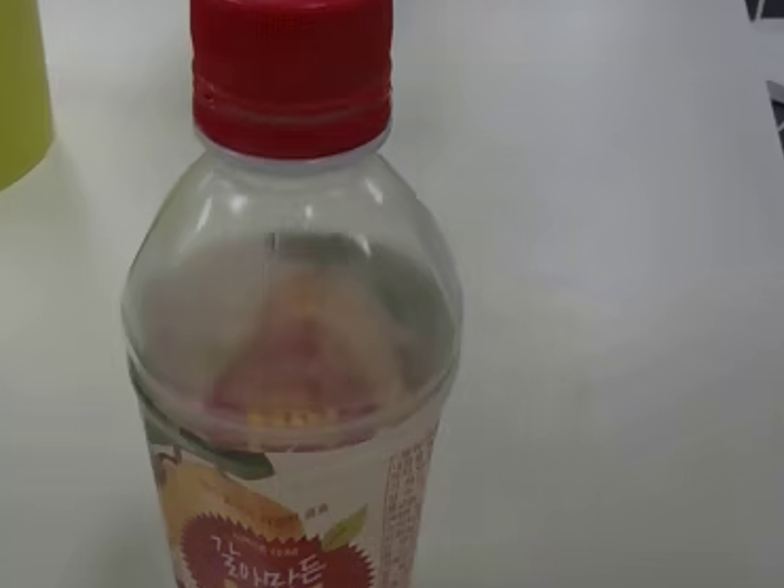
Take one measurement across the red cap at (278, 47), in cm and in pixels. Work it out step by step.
Physical size ≈ 2.8 cm
Endpoints: (195, 47), (389, 47)
Size in pixels = 389 - 195 = 194 px
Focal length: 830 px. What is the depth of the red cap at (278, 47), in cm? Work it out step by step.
Depth = focal length × physical size / size in pixels = 830 × 2.8 / 194 = 12.0 cm
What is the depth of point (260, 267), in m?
0.136
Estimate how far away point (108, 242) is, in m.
0.426
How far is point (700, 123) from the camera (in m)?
0.515
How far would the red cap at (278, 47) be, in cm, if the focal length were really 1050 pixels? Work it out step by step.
Depth = focal length × physical size / size in pixels = 1050 × 2.8 / 194 = 15.2 cm
